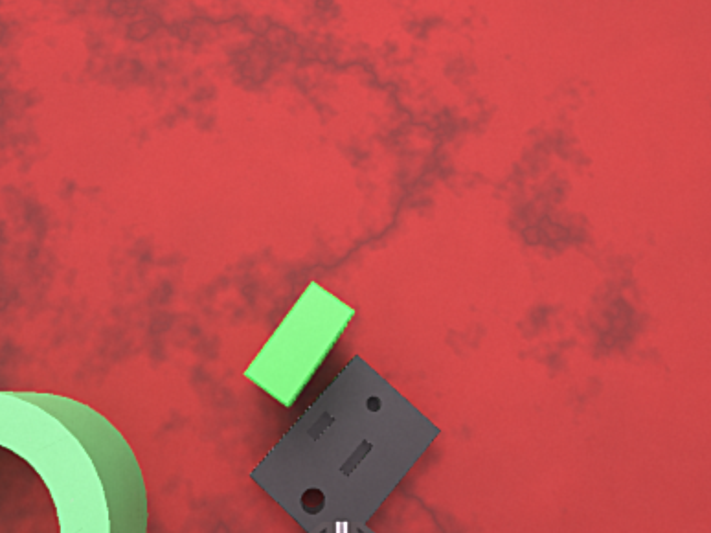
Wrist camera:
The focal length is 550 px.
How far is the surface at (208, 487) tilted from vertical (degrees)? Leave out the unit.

90

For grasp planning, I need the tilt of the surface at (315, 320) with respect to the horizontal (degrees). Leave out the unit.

0

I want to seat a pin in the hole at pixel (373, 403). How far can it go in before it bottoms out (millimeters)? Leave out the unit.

9

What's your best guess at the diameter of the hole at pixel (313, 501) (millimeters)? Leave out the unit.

10

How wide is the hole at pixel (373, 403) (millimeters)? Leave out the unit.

7

